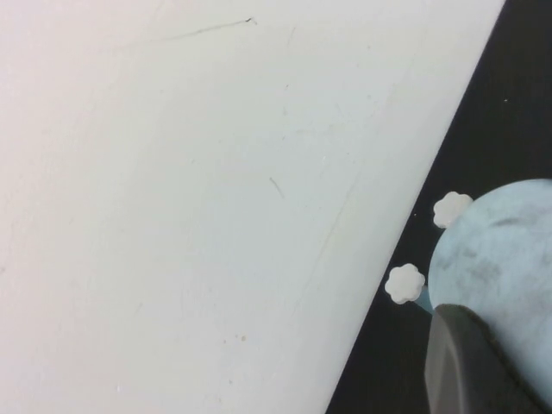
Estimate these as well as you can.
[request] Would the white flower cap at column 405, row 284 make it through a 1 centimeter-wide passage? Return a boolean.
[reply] False
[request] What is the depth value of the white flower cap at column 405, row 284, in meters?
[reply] I'd say 0.405 meters.
